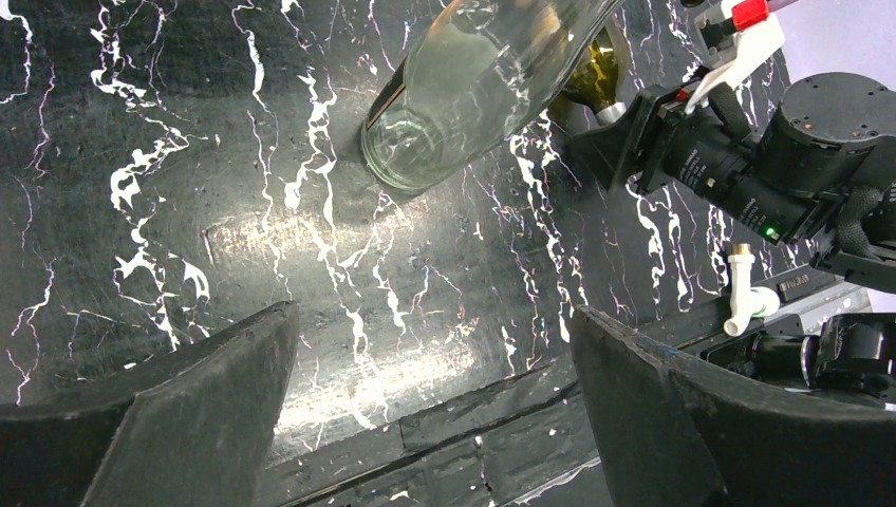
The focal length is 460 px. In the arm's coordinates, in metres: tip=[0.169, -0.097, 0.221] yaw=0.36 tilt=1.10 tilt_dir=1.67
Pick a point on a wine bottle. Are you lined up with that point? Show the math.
Wine bottle: at (486, 68)
Where the gripper would land, going straight down: (308, 321)
Error right in the image ≈ 0.051 m
Error up in the image ≈ 0.125 m
Image right, in the arm's axes = (cos(yaw), sin(yaw)) = (cos(0.36), sin(0.36)) = (0.936, 0.352)
Image up, in the arm's axes = (-sin(yaw), cos(yaw)) = (-0.352, 0.936)
Move = error right * image right + error up * image up = 0.051 * (0.936, 0.352) + 0.125 * (-0.352, 0.936) = (0.004, 0.135) m
Goal = tip + move = (0.169, -0.097) + (0.004, 0.135) = (0.173, 0.038) m
Distance to move = sqrt(0.004^2 + 0.135^2) = 0.135 m
Lined up (within 0.02 m)? 0.135 >= 0.02, so no
